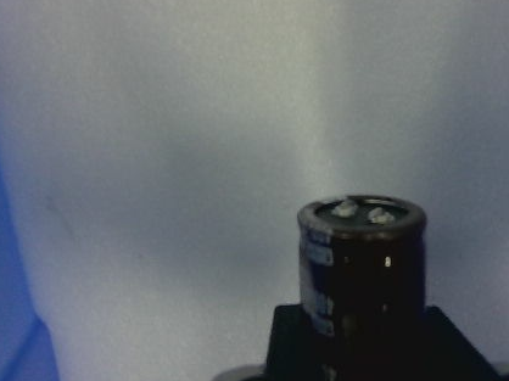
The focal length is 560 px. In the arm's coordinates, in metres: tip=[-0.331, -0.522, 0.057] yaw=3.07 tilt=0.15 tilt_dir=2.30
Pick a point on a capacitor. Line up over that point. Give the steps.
Capacitor: pixel (362, 275)
Going straight down, the gripper lands at: (340, 273)
Error right in the image: about -0.005 m (as if seen from straight overhead; perspective puts the point's pixel right of the landing spot)
Error up in the image: about 0.034 m
Image right, in the arm's axes = (cos(yaw), sin(yaw)) = (cos(3.07), sin(3.07)) = (-0.997, 0.072)
Image up, in the arm's axes = (-sin(yaw), cos(yaw)) = (-0.072, -0.997)
Move = error right * image right + error up * image up = -0.005 * (-0.997, 0.072) + 0.034 * (-0.072, -0.997) = (0.003, -0.034) m
Target = tip + move = (-0.331, -0.522) + (0.003, -0.034) = (-0.328, -0.556) m
Length of the move = sqrt(0.003^2 + (-0.034)^2) = 0.034 m
Already lined up (within 0.02 m)? 0.034 >= 0.02, so no
